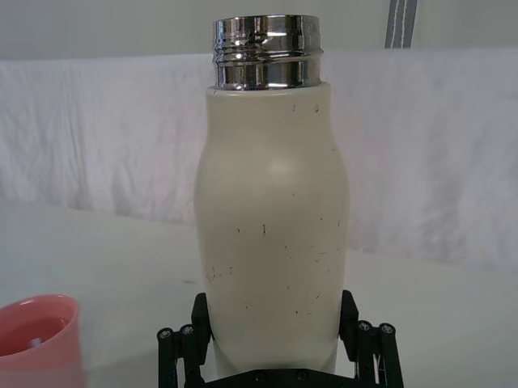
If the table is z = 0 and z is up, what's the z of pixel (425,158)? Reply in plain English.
Its height is 149 mm.

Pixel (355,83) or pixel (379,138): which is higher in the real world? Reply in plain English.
Pixel (355,83) is higher.

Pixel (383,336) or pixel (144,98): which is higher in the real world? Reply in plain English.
It's pixel (144,98).

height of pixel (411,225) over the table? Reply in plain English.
It's 34 mm up.

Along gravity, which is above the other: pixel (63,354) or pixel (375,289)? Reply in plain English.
Pixel (63,354) is higher.

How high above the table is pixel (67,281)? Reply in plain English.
It's 0 mm up.

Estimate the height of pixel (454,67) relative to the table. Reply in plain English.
Its height is 283 mm.

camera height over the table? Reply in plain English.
It's 248 mm up.

